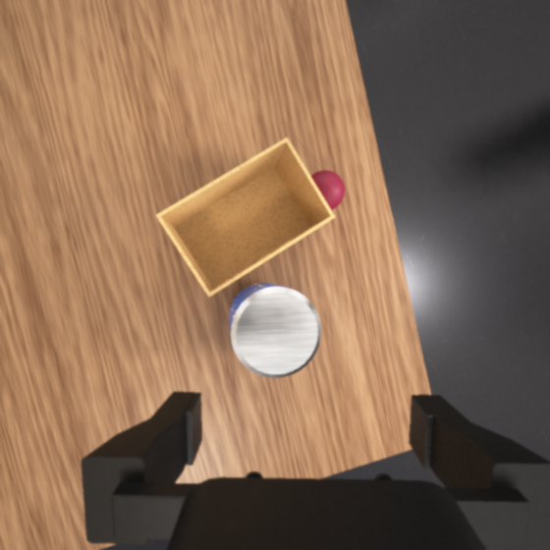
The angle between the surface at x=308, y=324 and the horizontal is 0 degrees.
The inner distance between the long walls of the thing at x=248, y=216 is 0.08 m.
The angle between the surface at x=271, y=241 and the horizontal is 0 degrees.
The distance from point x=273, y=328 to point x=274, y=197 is 0.17 m.
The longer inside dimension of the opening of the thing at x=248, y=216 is 0.13 m.
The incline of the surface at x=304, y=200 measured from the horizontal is 90 degrees.
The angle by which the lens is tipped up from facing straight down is 8 degrees.
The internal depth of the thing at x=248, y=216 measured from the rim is 0.08 m.
